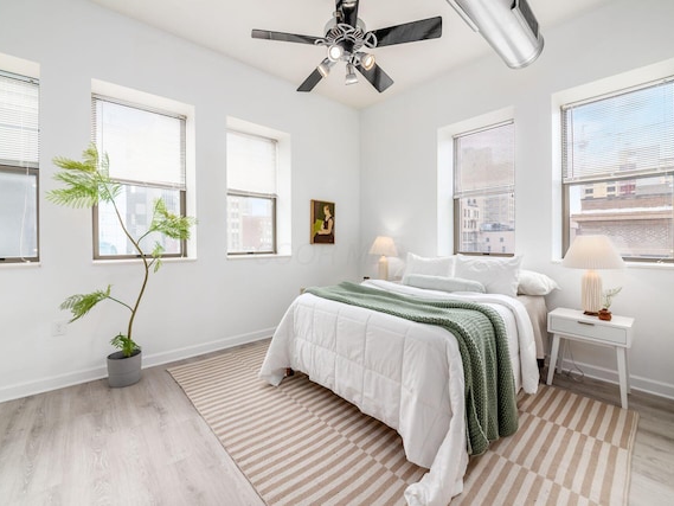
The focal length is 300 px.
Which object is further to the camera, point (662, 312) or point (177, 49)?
point (177, 49)

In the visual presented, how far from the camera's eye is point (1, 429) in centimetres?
179

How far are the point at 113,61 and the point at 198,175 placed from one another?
1.12 m

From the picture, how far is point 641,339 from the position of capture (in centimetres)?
245

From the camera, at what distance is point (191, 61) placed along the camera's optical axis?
2.96m

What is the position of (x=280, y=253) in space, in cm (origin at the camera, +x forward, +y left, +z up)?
(395, 76, 0)

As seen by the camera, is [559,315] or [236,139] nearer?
[559,315]

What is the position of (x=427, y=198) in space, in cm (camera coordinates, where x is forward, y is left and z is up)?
(382, -113, 69)

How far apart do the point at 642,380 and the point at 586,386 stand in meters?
0.40

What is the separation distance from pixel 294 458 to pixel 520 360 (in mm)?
1608

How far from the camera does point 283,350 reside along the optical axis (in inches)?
96.2

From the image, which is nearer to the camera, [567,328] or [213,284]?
[567,328]

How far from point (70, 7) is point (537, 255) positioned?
4569 mm

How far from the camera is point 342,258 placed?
14.7 ft

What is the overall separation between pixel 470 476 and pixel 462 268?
5.93ft

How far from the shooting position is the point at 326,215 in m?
4.19

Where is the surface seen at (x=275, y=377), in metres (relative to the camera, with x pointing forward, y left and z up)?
(2.44, 0.51, -1.02)

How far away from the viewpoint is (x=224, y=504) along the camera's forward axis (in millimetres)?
1331

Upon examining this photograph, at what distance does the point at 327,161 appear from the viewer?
166 inches

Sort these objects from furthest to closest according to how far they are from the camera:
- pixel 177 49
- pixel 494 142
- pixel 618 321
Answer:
pixel 494 142, pixel 177 49, pixel 618 321

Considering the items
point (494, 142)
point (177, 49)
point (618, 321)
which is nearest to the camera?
point (618, 321)

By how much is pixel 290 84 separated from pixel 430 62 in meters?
1.66

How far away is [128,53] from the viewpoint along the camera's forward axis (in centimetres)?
260
